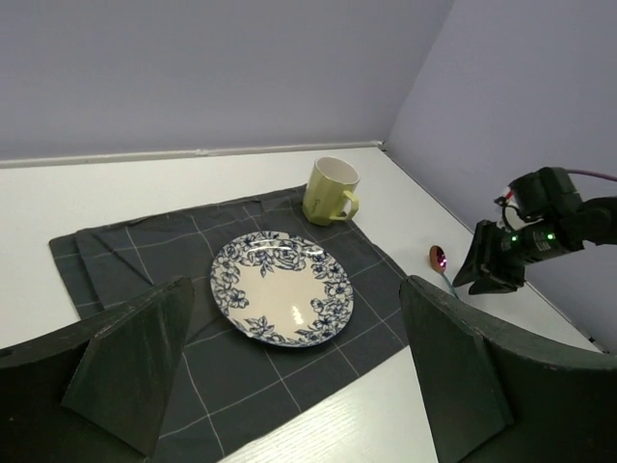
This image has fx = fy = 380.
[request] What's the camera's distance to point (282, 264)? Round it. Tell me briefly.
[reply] 23 in.
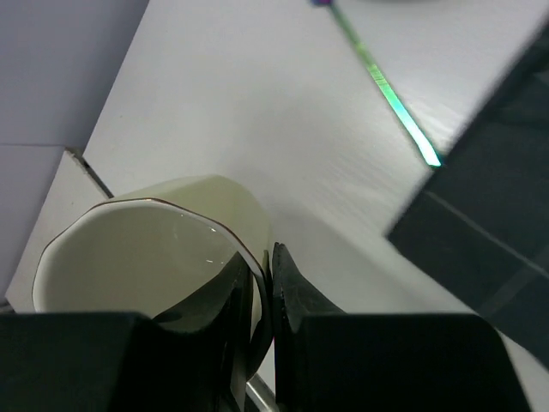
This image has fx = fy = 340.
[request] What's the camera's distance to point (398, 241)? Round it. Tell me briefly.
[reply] 9 in.
